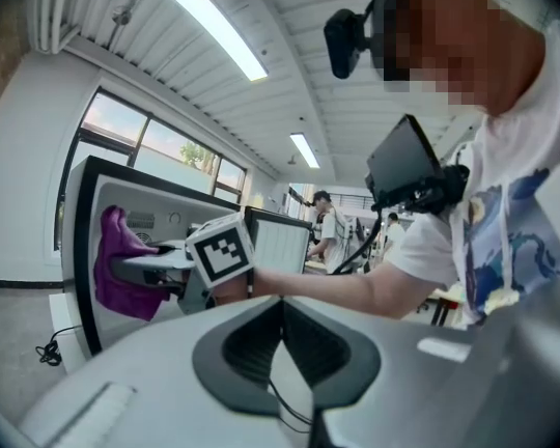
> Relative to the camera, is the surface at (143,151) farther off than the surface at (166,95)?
Yes
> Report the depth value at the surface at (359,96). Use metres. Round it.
Close to 1.4m.
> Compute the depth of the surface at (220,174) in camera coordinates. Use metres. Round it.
I'd estimate 3.3m.
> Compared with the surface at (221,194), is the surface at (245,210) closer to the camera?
Yes
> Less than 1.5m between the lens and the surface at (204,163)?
No
